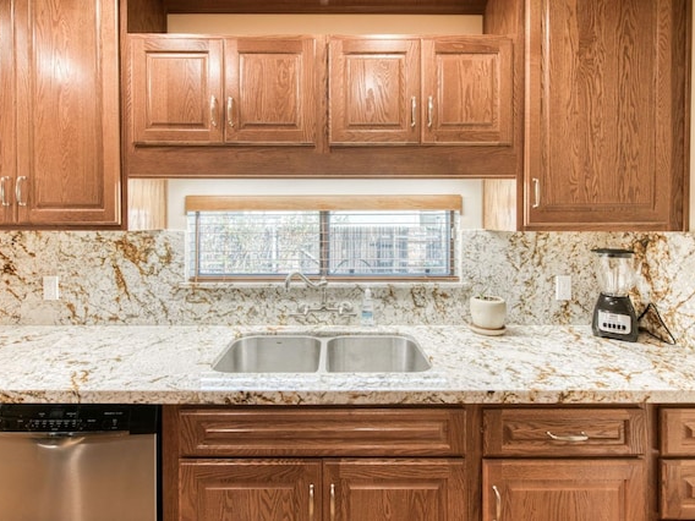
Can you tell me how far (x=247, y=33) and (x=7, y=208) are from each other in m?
1.23

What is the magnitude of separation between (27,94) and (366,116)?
1.27 metres

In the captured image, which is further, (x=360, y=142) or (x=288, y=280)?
(x=288, y=280)

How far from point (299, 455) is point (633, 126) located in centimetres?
167

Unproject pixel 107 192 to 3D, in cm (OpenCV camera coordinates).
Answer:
(-91, -26, 160)

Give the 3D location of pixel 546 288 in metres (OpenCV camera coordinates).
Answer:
(0.95, 0.13, 1.97)

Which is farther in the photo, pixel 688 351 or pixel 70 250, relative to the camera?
pixel 70 250

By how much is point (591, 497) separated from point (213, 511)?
44.5 inches

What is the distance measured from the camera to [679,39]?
1.56 metres

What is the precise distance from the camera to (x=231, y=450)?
126cm

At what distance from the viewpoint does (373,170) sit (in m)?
1.62

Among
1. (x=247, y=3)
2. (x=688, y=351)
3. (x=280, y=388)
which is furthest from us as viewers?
(x=247, y=3)

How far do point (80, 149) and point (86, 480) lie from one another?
114cm

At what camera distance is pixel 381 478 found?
1.26 meters

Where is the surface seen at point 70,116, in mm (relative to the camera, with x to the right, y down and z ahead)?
(-1037, -539, 1587)

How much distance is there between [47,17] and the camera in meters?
1.58

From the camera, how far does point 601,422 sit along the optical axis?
1.23 meters

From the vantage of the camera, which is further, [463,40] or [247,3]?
[247,3]

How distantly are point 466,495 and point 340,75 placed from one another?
59.1 inches

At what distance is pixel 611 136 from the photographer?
1557 mm

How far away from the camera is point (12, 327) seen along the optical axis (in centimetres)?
194

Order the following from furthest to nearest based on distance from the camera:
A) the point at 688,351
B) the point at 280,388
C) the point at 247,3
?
the point at 247,3 > the point at 688,351 > the point at 280,388

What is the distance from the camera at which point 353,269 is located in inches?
80.3
